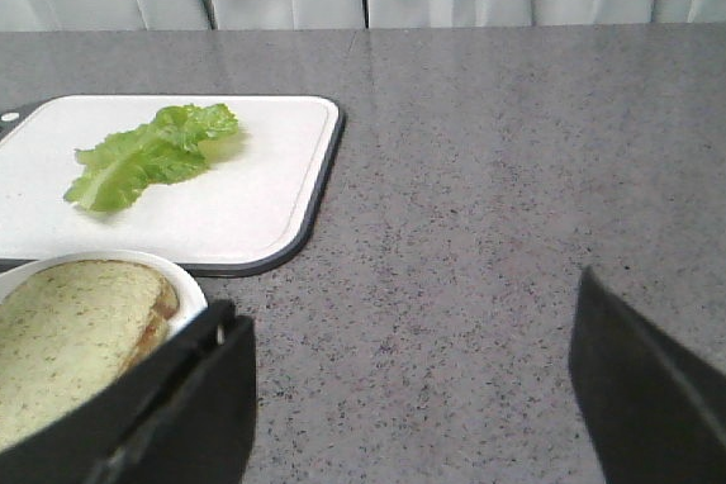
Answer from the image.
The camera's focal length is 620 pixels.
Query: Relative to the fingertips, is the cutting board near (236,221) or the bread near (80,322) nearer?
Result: The bread
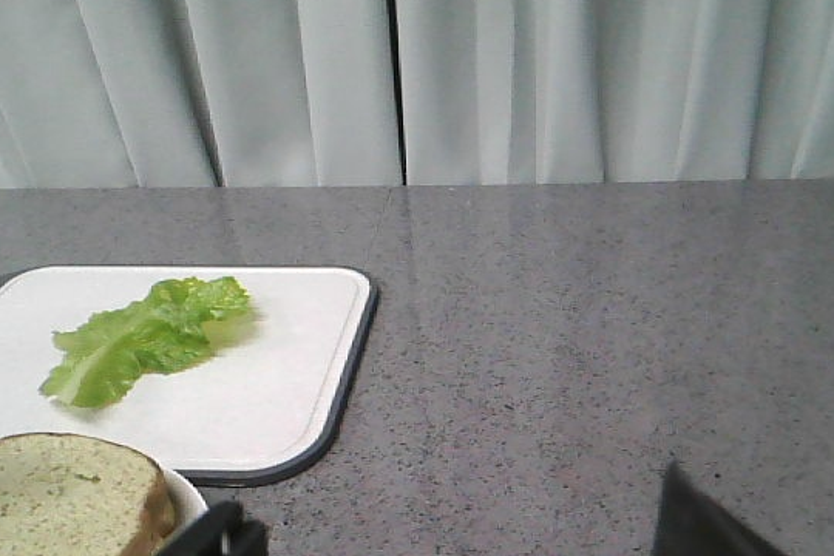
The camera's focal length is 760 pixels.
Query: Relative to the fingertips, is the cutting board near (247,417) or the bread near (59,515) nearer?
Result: The bread
